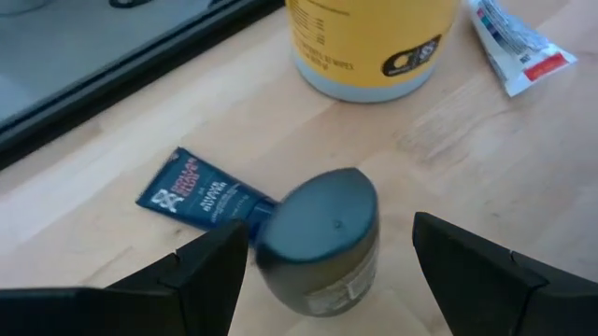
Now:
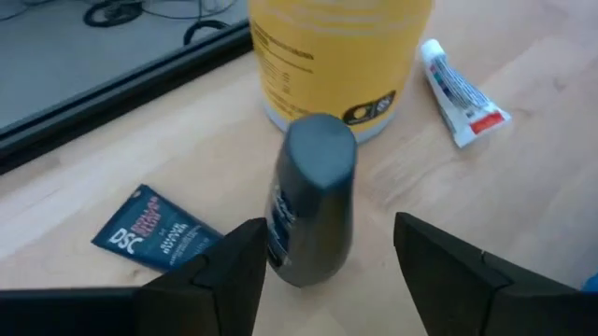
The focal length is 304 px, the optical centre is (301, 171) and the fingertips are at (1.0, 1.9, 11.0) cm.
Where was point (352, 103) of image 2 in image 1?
[393, 50]
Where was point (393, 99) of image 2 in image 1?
[438, 45]
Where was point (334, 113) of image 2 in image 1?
[373, 63]
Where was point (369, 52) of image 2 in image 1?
out of view
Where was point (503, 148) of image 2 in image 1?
[563, 96]
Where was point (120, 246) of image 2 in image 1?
[162, 206]
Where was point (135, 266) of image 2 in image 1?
[178, 225]
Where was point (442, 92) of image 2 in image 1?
[491, 38]
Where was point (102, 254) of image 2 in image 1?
[146, 214]
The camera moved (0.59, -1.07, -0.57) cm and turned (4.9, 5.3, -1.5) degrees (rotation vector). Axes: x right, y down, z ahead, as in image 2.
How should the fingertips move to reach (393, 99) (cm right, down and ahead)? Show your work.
Same point in image 1: (438, 45)
Lens distortion: small
Corrected for the turn = (438, 45) rotated by (-4.9, -5.3, 1.5) degrees = (405, 81)
Parallax in y = 81 - 99 = -18 px
Pixels from centre = 81 - 171 = -90 px
Depth = (focal length × move down - pixels from centre × move ahead) / parallax = (304 × (-1.07) - (-90) × (-0.57)) / (-18) = (-325.28 - 51.3) / (-18) = -376.58 / (-18) = 20.9 cm
Right of the camera = (x - centre x) × depth / focal length = (393 - 301) × 20.9 / 304 = 6.3 cm
Down from the camera = (y - centre y) × depth / focal length = (99 - 171) × 20.9 / 304 = -5.0 cm
From the fingertips = (right, down, depth) - fingertips = (6.3, -5.0, 20.9) - (1.0, 1.9, 11.0) = (5.3, -6.9, 9.9) cm
Would closing now pinch that exact spot? no
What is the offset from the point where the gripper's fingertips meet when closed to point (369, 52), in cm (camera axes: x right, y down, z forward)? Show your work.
Same point in image 1: out of view, so can't triangulate
Depth by eye ≈ 15.3 cm
Right of the camera = (x - centre x) × depth / focal length = (369 - 301) × 15.3 / 304 = 3.4 cm
Down from the camera = (y - centre y) × depth / focal length = (52 - 171) × 15.3 / 304 = -6.0 cm
From the fingertips = (right, down, depth) - fingertips = (3.4, -6.0, 15.3) - (1.0, 1.9, 11.0) = (2.4, -7.9, 4.3) cm
Would closing now pinch that exact spot? no
